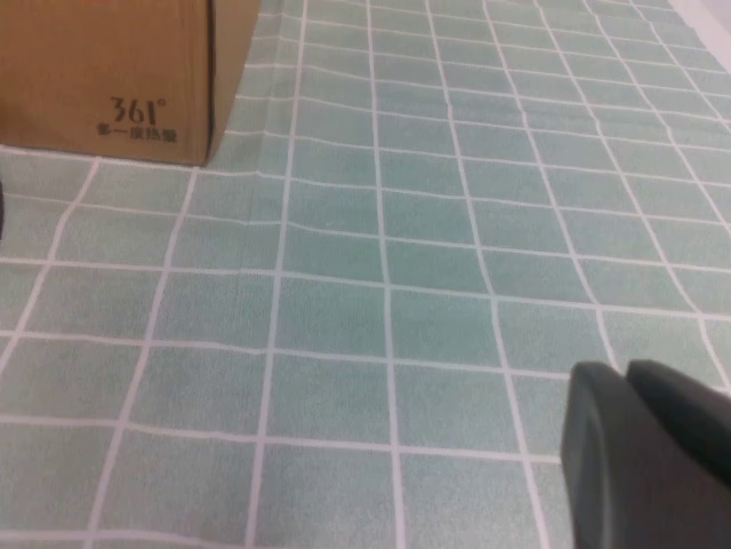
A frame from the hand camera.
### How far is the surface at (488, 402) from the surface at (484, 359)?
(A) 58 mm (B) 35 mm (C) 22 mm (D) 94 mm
C

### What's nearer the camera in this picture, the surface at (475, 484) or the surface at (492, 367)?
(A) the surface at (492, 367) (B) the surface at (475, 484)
B

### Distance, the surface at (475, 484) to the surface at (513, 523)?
18 mm.

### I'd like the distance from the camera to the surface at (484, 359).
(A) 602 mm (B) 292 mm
B

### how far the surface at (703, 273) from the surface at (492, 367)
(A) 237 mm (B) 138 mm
B

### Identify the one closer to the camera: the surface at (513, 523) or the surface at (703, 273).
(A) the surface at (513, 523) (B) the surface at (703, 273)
A

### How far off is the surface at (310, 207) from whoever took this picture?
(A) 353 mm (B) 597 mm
A

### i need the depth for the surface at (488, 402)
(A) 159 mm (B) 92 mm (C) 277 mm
C

